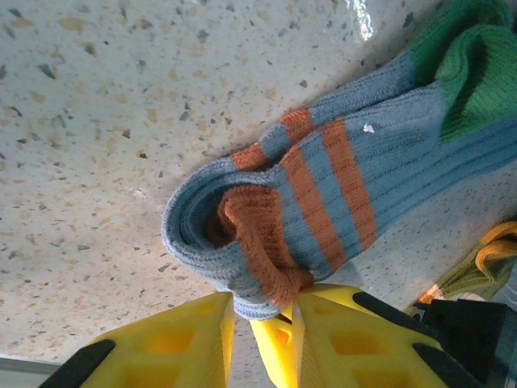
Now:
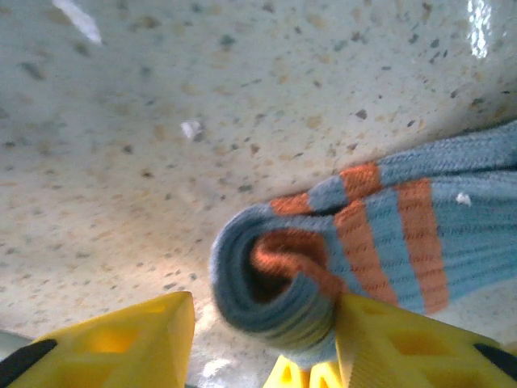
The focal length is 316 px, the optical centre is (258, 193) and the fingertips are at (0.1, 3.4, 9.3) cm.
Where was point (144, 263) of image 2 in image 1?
[140, 246]
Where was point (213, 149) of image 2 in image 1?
[196, 125]
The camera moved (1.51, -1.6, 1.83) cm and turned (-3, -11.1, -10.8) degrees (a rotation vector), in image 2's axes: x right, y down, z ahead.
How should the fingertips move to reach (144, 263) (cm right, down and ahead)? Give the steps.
In image 1: (140, 246)
Lens distortion: small
With the camera's turn undone = (140, 246) rotated by (3, 11.1, 10.8) degrees = (200, 211)
Shift in x = 200 - 144 = 56 px
Pixels from centre = 200 - 258 = -58 px
Depth = (focal length * move right - pixels from centre * move ahead) / shift = (316 * 1.51 - (-58) * 1.83) / 56 = (477.16 - (-106.14)) / 56 = 583.3 / 56 = 10.4 cm
Right of the camera = (x - centre x) * depth / focal length = (144 - 258) * 10.4 / 316 = -3.8 cm
Down from the camera = (y - centre y) * depth / focal length = (263 - 193) * 10.4 / 316 = 2.3 cm
From the fingertips = (right, down, depth) - fingertips = (-3.8, 2.3, 10.4) - (0.1, 3.4, 9.3) = (-3.9, -1.1, 1.1) cm
Would closing now pinch that exact spot? maybe
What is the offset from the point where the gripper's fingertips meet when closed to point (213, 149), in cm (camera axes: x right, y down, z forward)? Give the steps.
In image 1: (196, 125)
Lens distortion: small
With the camera's turn undone = (196, 125) rotated by (3, 11.1, 10.8) degrees = (273, 104)
Shift in x = 273 - 213 = 60 px
Pixels from centre = 273 - 258 = 15 px
Depth = (focal length * move right - pixels from centre * move ahead) / shift = (316 * 1.51 - 15 * 1.83) / 60 = (477.16 - 27.45) / 60 = 449.71 / 60 = 7.5 cm
Right of the camera = (x - centre x) * depth / focal length = (213 - 258) * 7.5 / 316 = -1.1 cm
Down from the camera = (y - centre y) * depth / focal length = (149 - 193) * 7.5 / 316 = -1.0 cm
From the fingertips = (right, down, depth) - fingertips = (-1.1, -1.0, 7.5) - (0.1, 3.4, 9.3) = (-1.2, -4.4, -1.8) cm
Would closing now pinch that exact spot? no
